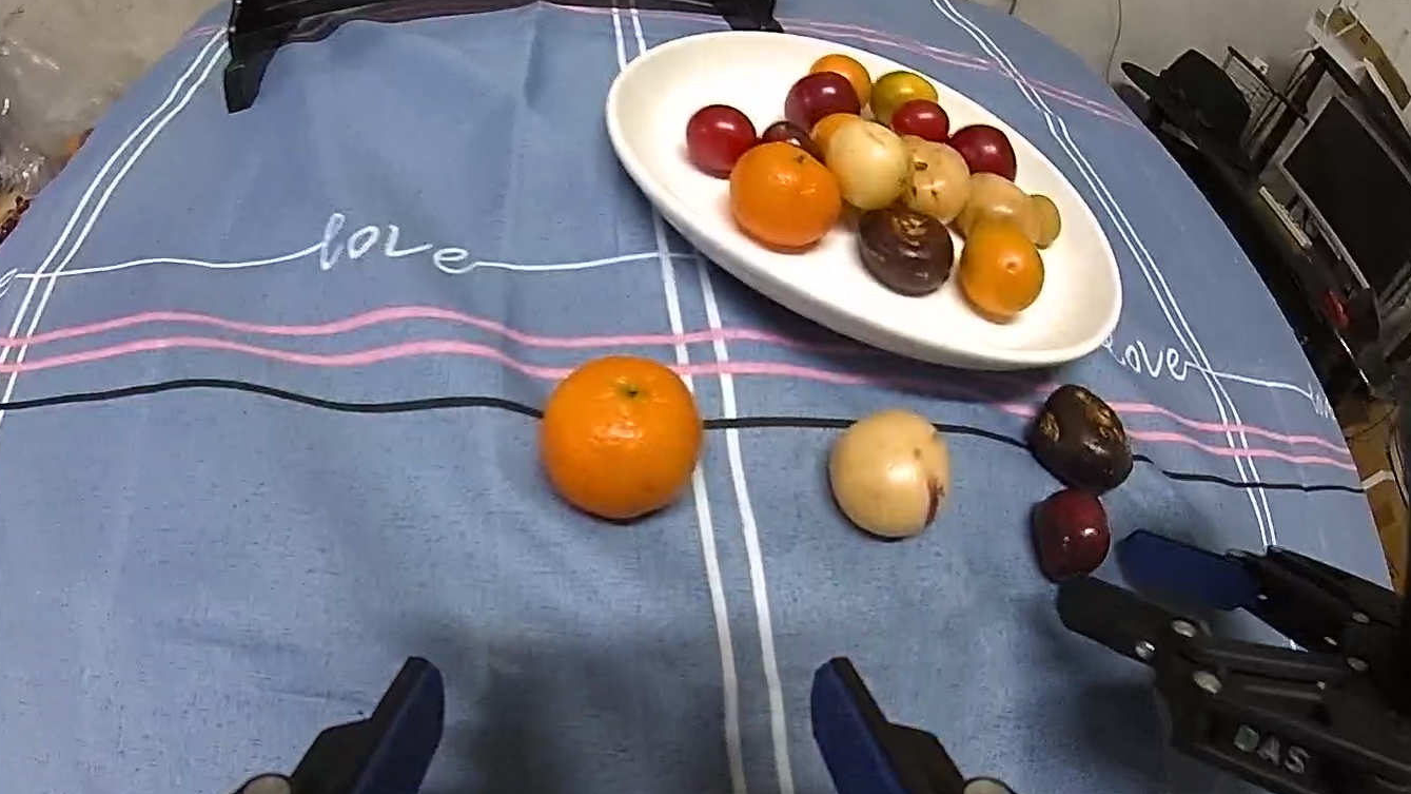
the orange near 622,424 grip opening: 43 mm
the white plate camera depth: 296 mm
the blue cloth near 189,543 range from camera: 169 mm
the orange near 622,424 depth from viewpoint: 168 mm
